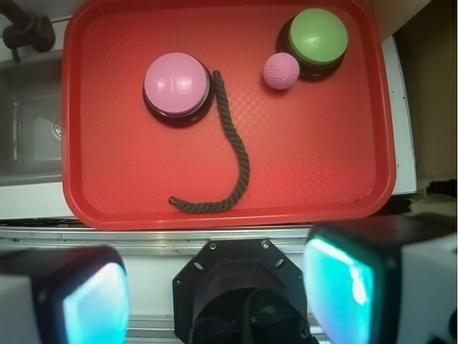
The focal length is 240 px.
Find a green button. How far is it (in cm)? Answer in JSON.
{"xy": [318, 36], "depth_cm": 27.0}
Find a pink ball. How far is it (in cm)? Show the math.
Position in the image: (280, 70)
Edge pixels: (262, 71), (299, 71)
Apparent size = 299 - 262 = 37 px
Physical size ~ 4.3 cm
Depth = focal length * physical size / apparent size = 240 * 4.3 / 37 = 27.9 cm
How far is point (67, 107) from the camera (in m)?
0.291
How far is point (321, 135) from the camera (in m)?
0.302
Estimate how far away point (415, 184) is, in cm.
30.8
